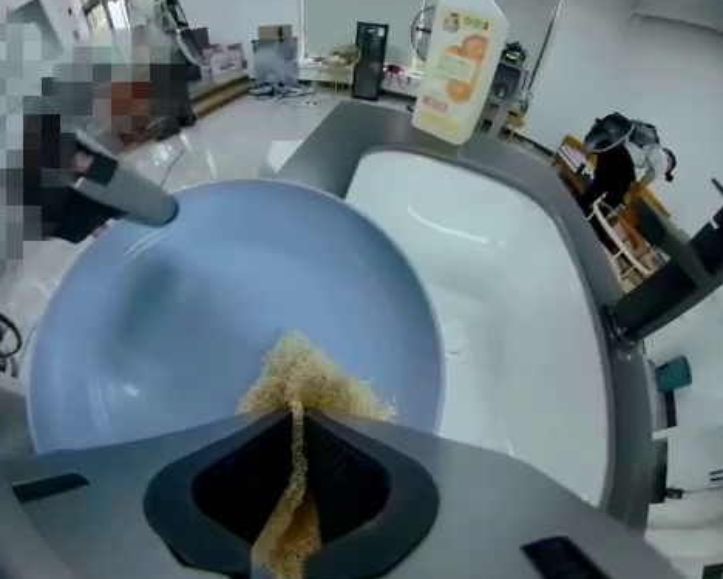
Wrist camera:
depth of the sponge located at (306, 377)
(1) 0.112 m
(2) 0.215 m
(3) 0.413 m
1
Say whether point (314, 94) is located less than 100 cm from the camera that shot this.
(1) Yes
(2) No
2
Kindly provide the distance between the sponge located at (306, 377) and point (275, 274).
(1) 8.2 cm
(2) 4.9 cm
1
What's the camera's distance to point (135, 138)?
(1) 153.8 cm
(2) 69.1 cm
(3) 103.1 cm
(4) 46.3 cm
1
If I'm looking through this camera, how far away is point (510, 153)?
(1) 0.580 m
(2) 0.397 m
2
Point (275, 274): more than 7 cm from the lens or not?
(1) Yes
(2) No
1
